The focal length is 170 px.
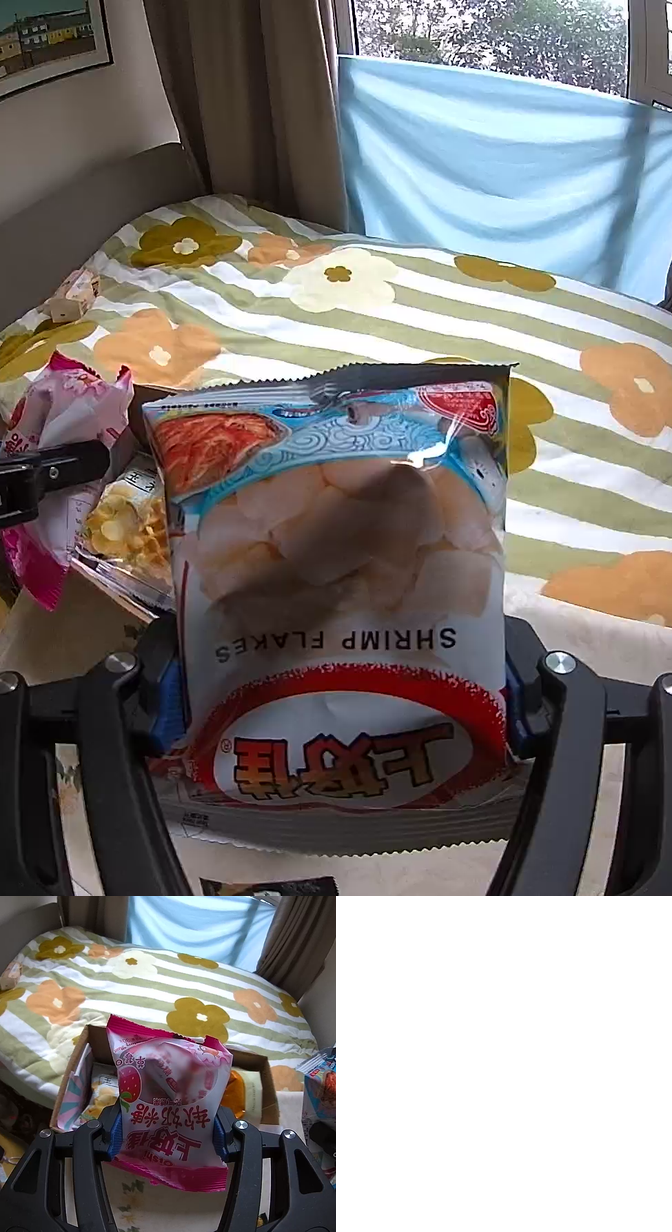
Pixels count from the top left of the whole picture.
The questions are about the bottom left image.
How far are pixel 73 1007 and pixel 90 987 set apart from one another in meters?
0.143

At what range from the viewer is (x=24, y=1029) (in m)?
0.414

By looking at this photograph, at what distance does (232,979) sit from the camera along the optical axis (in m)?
0.897

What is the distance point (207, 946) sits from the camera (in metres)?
1.121

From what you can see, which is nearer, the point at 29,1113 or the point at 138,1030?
the point at 138,1030

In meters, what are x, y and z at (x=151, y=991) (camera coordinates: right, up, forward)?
(-0.077, 0.329, 0.725)

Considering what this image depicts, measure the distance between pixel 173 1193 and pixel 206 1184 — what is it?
18.7cm

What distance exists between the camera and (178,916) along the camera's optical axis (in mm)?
922

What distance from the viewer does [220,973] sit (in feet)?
2.952

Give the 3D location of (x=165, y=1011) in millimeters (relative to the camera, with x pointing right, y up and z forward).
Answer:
(-9, 214, 674)

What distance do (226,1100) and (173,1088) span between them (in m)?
0.166

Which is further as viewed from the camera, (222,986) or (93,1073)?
(222,986)

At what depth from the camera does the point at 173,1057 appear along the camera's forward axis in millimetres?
97

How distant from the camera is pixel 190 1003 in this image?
727 millimetres

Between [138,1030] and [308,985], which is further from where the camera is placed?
[308,985]

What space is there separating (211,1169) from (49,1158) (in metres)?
0.100

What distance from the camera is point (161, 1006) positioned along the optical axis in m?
0.688
